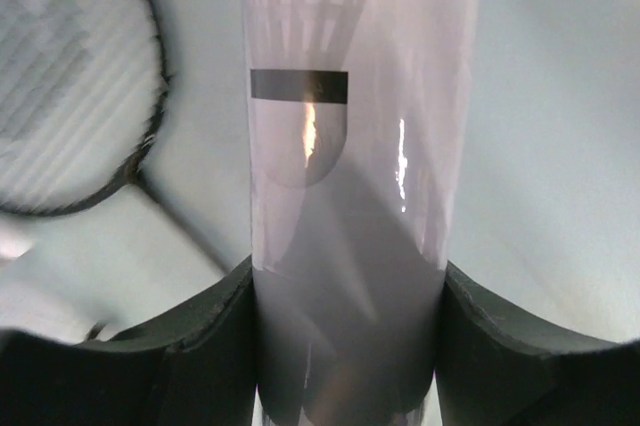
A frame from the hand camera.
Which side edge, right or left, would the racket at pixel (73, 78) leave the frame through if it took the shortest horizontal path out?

left

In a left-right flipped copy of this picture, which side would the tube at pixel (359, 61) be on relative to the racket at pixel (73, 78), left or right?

left

